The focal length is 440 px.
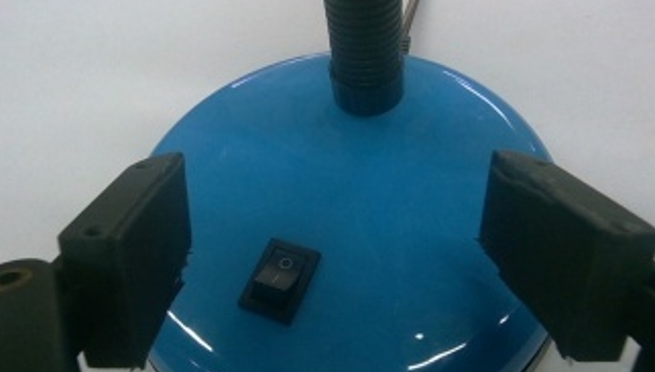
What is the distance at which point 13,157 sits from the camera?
7.56 inches

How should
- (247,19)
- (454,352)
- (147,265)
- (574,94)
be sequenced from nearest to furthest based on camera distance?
(147,265) < (454,352) < (574,94) < (247,19)

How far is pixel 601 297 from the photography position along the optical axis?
74 mm

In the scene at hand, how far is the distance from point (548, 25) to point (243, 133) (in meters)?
0.152

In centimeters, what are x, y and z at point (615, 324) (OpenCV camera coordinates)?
(4.8, 2.3, 7.5)

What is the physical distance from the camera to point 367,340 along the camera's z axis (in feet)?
0.351

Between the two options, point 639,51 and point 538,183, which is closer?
point 538,183

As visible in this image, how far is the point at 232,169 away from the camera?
14.1 centimetres

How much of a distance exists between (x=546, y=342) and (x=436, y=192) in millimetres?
50

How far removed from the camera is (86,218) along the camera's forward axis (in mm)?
71

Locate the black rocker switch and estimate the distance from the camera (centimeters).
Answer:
[281,279], 11.4 centimeters

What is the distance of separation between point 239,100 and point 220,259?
0.064m

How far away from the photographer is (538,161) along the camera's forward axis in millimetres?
94

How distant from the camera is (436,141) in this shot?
0.140 meters

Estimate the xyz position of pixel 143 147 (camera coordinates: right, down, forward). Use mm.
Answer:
(-80, -17, 187)

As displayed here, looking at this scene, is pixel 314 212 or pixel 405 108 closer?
pixel 314 212

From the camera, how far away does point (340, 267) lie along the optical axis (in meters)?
0.118

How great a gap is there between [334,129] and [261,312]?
0.065m
